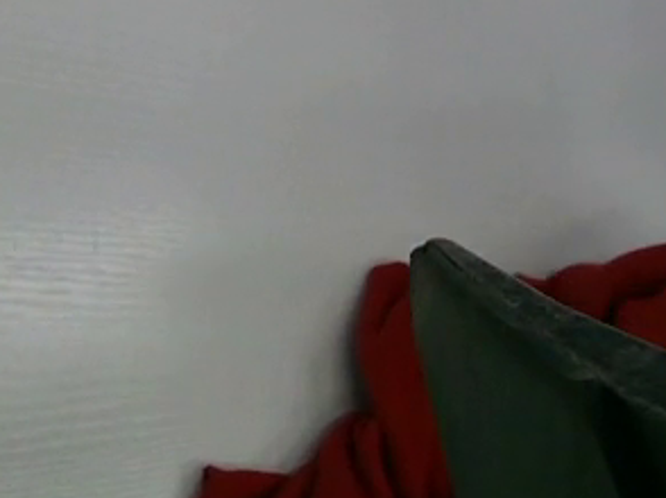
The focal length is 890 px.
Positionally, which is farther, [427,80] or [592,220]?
[592,220]

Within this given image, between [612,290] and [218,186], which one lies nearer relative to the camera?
[218,186]

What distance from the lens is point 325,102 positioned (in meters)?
0.368

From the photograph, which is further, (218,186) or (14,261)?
(218,186)

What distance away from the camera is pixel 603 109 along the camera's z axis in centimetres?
50.0

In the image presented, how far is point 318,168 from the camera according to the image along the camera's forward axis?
361 millimetres

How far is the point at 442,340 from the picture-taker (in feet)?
0.453

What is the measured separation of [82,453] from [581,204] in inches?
11.56

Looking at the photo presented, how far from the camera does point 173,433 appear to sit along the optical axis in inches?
11.96

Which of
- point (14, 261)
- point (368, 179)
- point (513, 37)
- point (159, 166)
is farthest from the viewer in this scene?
point (513, 37)

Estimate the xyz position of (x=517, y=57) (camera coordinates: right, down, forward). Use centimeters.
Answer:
(9.2, -9.7, 45.6)

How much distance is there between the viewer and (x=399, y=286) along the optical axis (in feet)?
1.200

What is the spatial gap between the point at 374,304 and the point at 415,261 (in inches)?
7.99

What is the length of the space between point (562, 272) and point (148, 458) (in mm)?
215

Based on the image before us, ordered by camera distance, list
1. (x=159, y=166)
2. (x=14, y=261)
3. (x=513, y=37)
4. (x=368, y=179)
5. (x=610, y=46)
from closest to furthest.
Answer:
1. (x=14, y=261)
2. (x=159, y=166)
3. (x=368, y=179)
4. (x=513, y=37)
5. (x=610, y=46)

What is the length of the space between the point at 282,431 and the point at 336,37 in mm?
164

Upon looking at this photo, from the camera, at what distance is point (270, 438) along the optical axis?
0.330m

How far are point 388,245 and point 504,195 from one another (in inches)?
3.22

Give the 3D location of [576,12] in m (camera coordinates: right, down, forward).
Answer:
(0.132, -0.130, 0.497)

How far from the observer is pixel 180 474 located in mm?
303

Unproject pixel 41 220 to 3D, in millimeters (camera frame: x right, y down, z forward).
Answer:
(-95, -9, 280)

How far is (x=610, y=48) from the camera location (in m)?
0.513

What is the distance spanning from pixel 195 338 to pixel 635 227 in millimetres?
284
